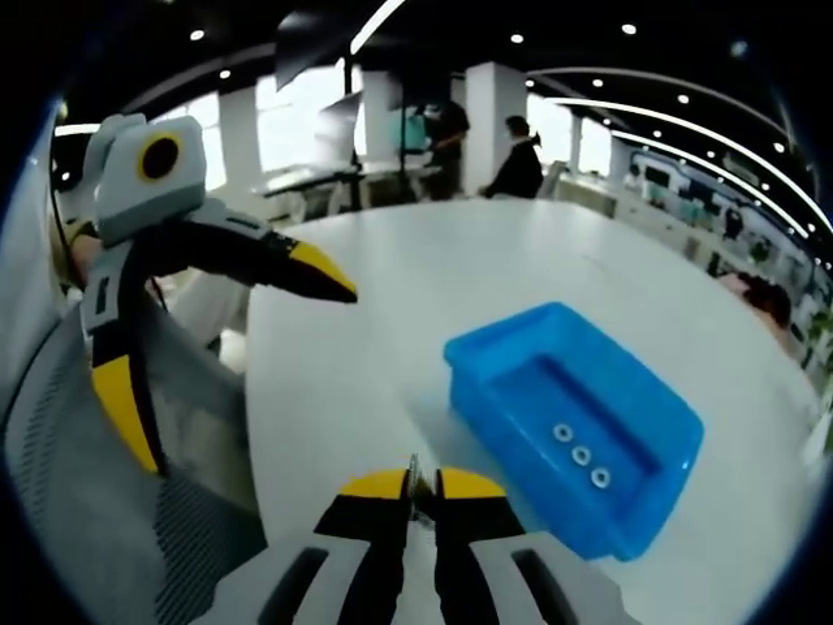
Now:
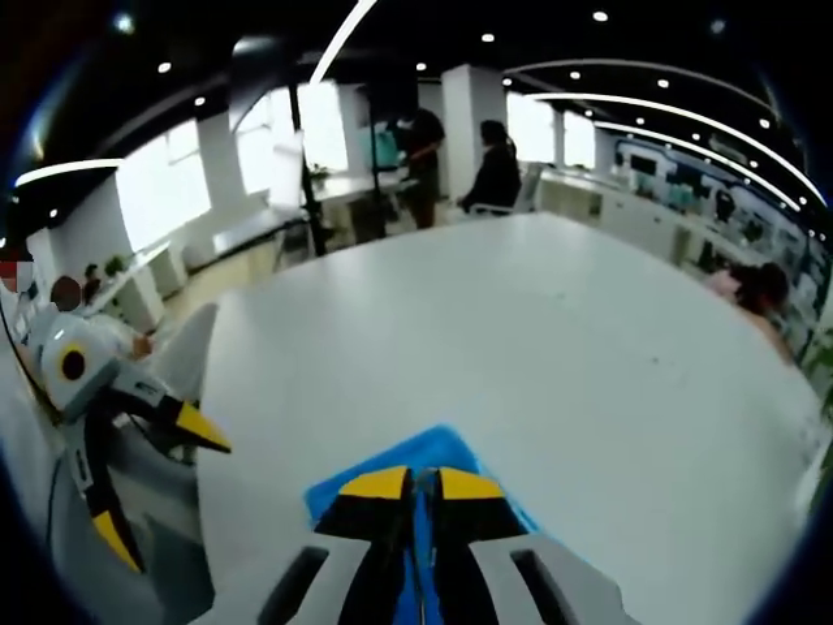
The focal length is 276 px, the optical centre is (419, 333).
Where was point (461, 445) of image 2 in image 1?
[578, 314]
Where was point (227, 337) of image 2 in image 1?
hidden
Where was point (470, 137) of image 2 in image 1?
[491, 134]
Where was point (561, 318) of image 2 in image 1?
[604, 271]
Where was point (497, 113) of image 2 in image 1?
[520, 112]
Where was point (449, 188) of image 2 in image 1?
[466, 183]
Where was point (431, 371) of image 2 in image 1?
[508, 290]
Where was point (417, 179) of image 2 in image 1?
[440, 166]
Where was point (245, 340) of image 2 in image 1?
hidden
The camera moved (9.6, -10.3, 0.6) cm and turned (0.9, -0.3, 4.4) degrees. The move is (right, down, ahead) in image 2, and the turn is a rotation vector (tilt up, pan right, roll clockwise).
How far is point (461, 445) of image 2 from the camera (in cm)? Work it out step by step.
Same point in image 1: (578, 314)
Lens distortion: too large to triangulate
Depth ≈ 18.7 cm
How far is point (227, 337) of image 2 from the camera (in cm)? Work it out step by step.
Same point in image 1: hidden, so can't triangulate
Depth ≈ 41.6 cm
